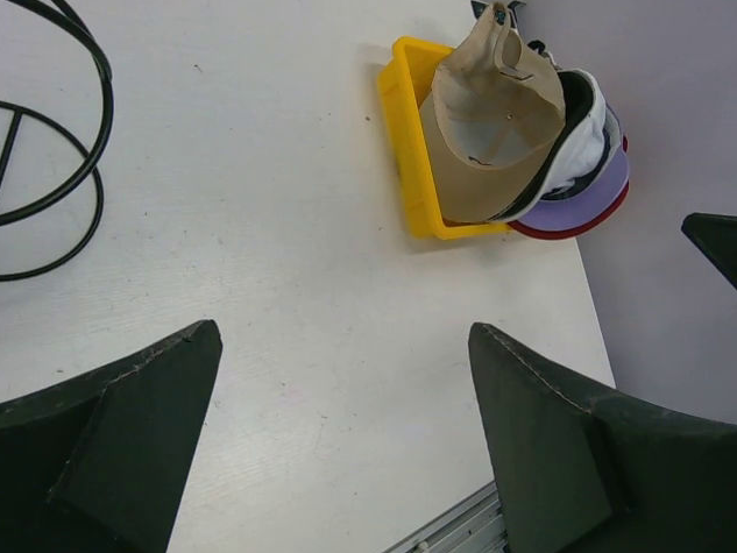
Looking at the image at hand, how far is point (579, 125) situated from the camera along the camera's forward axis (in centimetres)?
53.9

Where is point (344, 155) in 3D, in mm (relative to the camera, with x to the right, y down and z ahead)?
(-29, -143, 540)

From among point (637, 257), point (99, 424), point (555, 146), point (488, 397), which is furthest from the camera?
point (637, 257)

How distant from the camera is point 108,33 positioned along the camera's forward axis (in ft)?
1.35

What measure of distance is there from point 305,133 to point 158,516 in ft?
1.52

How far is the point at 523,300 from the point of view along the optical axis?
26.74 inches

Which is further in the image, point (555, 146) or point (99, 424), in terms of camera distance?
point (555, 146)

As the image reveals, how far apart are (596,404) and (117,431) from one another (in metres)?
0.09

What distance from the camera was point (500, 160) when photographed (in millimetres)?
642

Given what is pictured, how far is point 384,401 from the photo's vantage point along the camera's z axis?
1.672 ft

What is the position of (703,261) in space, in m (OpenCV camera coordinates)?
(0.504, -0.023, 0.691)

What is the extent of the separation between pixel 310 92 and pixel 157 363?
0.48 metres

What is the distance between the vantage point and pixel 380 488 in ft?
1.59

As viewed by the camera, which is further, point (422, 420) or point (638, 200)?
point (638, 200)

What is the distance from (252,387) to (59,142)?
26.8 cm

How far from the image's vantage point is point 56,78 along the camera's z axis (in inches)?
15.02

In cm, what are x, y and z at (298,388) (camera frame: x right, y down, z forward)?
(-7.0, 11.2, 45.4)

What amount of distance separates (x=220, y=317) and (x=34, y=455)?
0.37 meters

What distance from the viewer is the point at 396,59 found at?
21.17 inches

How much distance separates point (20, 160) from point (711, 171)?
2.742ft

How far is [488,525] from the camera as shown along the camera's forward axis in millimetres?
561

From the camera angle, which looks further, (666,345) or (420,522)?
(666,345)

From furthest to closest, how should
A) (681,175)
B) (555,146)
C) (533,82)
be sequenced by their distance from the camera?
(681,175), (533,82), (555,146)
